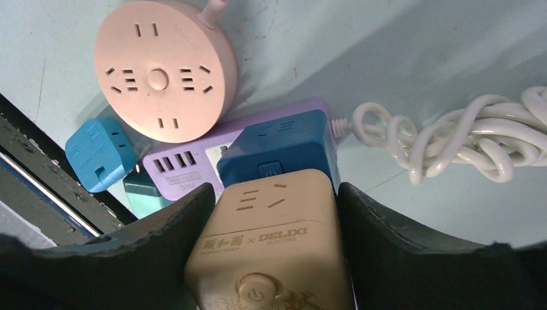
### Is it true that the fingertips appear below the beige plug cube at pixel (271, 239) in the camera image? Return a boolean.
False.

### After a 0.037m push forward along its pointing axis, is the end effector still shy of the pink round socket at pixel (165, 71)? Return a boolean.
true

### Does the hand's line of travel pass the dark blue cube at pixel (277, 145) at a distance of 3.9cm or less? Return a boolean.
true

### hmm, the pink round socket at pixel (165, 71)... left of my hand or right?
I'm going with left.

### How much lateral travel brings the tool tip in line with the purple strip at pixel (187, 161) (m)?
Best guess: 0.071m to the left.

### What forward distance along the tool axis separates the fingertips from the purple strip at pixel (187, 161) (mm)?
I'd say 59mm.

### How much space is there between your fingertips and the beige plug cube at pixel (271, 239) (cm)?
Roughly 5.6cm.

